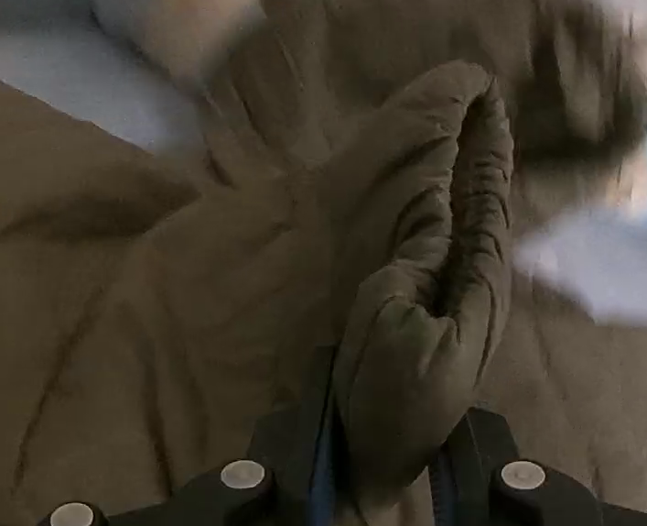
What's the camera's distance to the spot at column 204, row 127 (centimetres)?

34.0

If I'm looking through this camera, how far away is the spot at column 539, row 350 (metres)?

0.381

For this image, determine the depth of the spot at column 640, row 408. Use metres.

0.358

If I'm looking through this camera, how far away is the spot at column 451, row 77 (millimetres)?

131

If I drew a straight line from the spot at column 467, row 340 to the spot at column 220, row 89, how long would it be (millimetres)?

278

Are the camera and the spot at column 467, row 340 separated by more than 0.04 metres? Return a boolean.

true

